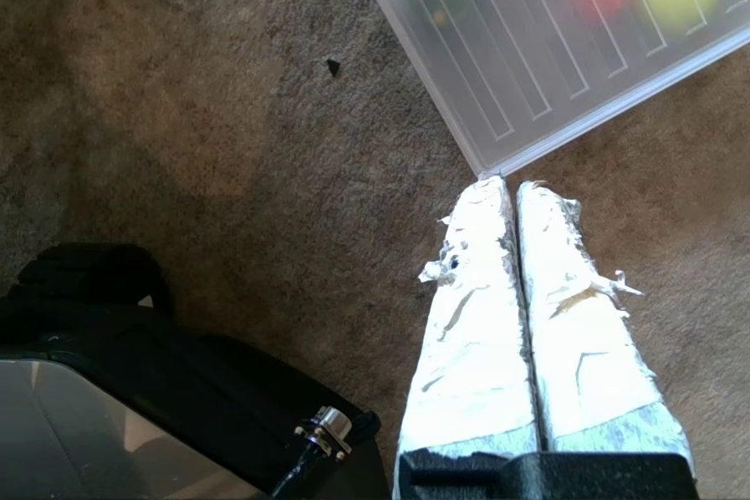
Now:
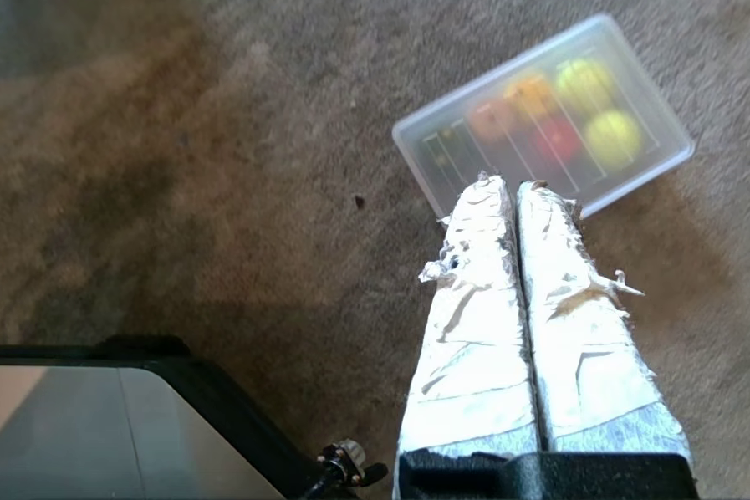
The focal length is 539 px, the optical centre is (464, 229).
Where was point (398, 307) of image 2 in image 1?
[389, 201]
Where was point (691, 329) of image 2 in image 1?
[740, 232]
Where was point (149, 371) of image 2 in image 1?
[59, 363]
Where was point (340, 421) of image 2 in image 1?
[331, 325]
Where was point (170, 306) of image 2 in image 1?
[116, 198]
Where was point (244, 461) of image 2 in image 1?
[198, 459]
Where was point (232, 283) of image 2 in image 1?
[185, 171]
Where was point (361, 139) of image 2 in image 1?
out of view
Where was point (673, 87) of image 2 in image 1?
out of view
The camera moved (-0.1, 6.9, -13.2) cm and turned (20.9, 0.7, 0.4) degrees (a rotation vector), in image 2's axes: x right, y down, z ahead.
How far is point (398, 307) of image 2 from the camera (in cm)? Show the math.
Same point in image 1: (389, 201)
Lens distortion: small
With the camera's turn undone = (389, 201) rotated by (-20.9, -0.7, -0.4) degrees = (379, 404)
Shift in y = 404 - 307 = 97 px
Pixels from centre = 404 - 229 = 175 px
Depth = (focal length * move down - pixels from centre * move ahead) / shift = (539 * 6.9 - 175 * (-13.2)) / 97 = (3719.1 - (-2310)) / 97 = 6029.1 / 97 = 62.2 cm
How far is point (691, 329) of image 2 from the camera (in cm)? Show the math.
Same point in image 1: (740, 232)
Lens distortion: small
With the camera's turn undone = (740, 232) rotated by (-20.9, -0.7, -0.4) degrees = (752, 435)
Shift in y = 435 - 329 = 106 px
Pixels from centre = 435 - 229 = 206 px
Depth = (focal length * move down - pixels from centre * move ahead) / shift = (539 * 6.9 - 206 * (-13.2)) / 106 = (3719.1 - (-2719.2)) / 106 = 6438.3 / 106 = 60.7 cm
